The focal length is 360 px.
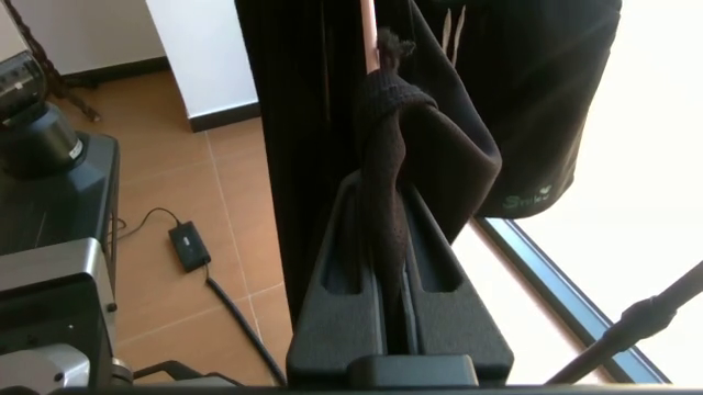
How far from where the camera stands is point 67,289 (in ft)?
1.219

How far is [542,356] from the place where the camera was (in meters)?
1.086

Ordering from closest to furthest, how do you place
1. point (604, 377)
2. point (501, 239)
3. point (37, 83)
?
point (37, 83)
point (604, 377)
point (501, 239)

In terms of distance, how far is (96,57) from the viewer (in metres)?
2.163

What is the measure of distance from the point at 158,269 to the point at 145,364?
35.5 centimetres

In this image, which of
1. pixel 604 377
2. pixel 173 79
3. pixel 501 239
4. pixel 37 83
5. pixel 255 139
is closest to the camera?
pixel 37 83

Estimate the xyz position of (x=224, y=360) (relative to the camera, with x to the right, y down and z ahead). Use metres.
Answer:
(-0.398, 0.512, 1.109)

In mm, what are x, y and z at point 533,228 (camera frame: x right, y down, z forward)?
(715, 118, 1378)

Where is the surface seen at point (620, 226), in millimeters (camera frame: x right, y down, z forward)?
(821, 85, 1066)

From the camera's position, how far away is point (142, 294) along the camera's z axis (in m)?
1.262

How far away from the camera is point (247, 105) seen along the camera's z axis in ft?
6.455

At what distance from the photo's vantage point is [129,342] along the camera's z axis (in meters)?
1.147

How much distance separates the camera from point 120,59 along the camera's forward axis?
2222 millimetres

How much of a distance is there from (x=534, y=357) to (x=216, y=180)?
4.745 feet

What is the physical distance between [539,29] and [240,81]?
1.710 meters

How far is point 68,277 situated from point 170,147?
5.307 ft

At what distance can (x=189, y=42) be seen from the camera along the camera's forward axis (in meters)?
1.683

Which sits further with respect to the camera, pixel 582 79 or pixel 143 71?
pixel 143 71

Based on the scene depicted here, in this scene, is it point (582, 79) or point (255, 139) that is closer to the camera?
point (582, 79)

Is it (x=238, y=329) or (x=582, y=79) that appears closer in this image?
(x=582, y=79)

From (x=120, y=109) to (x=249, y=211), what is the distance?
47.61 inches

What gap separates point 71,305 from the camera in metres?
0.368

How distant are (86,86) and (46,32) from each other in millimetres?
333
